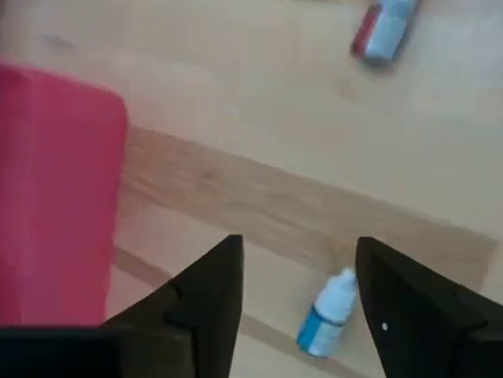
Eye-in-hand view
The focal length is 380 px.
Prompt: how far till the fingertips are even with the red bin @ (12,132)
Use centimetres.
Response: Roughly 21.0 centimetres

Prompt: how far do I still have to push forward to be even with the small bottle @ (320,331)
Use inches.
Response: Roughly 2.1 inches

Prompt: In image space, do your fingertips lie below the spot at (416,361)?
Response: No

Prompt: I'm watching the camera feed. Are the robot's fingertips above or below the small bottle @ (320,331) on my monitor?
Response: Above

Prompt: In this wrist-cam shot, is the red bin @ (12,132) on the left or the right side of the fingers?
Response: Left

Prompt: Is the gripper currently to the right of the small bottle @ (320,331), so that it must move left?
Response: No

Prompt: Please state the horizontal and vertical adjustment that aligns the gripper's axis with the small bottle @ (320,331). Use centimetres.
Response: Right 1.6 centimetres / down 7.7 centimetres

